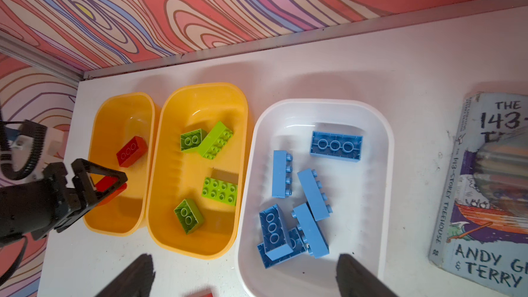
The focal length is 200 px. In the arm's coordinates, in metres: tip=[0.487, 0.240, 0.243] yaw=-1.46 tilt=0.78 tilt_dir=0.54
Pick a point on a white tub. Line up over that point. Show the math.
White tub: pixel (301, 295)
Spot straight below the gripper: (297, 220)
Error right in the image ≈ 0.003 m
Error up in the image ≈ -0.086 m
Image right, in the arm's axes = (cos(yaw), sin(yaw)) = (cos(-1.46), sin(-1.46)) = (0.111, -0.994)
Image up, in the arm's axes = (-sin(yaw), cos(yaw)) = (0.994, 0.111)
Move = error right × image right + error up × image up = 0.003 × (0.111, -0.994) + (-0.086) × (0.994, 0.111) = (-0.085, -0.013) m
Target = tip + move = (0.487, 0.240) + (-0.085, -0.013) = (0.402, 0.227) m
Distance to move = √((-0.085)² + (-0.013)²) = 0.086 m
Lined up before the move (within 0.02 m)? 0.086 ≥ 0.02, so no
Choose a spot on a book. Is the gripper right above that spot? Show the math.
Book: pixel (472, 247)
Spot straight below the gripper: (297, 220)
Error right in the image ≈ 0.183 m
Error up in the image ≈ -0.019 m
Image right, in the arm's axes = (cos(yaw), sin(yaw)) = (cos(-1.46), sin(-1.46)) = (0.111, -0.994)
Image up, in the arm's axes = (-sin(yaw), cos(yaw)) = (0.994, 0.111)
Move = error right × image right + error up × image up = 0.183 × (0.111, -0.994) + (-0.019) × (0.994, 0.111) = (0.001, -0.184) m
Target = tip + move = (0.487, 0.240) + (0.001, -0.184) = (0.488, 0.056) m
Distance to move = √(0.001² + (-0.184)²) = 0.184 m
Lined up (within 0.02 m)? 0.184 ≥ 0.02, so no
